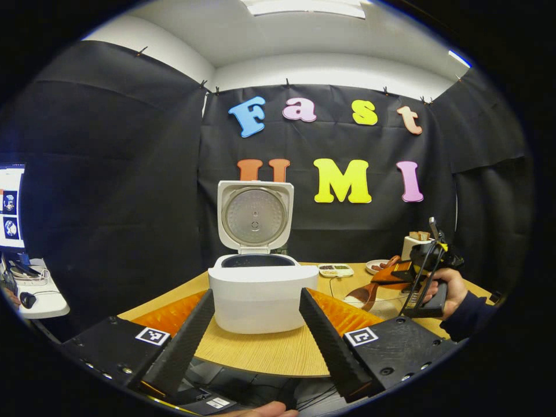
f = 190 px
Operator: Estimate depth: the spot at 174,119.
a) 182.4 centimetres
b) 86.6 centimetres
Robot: b
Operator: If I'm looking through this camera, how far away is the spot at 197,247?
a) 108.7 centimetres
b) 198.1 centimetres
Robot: a
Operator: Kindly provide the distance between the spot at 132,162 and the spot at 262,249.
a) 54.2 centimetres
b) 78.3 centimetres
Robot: b
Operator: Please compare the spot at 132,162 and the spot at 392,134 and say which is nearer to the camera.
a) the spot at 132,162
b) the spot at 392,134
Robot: a
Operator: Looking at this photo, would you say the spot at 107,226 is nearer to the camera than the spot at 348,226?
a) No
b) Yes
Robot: b
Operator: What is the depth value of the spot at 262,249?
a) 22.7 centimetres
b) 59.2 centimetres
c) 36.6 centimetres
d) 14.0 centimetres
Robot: b
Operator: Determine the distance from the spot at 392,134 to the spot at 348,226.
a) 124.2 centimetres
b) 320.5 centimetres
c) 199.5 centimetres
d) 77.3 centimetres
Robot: d
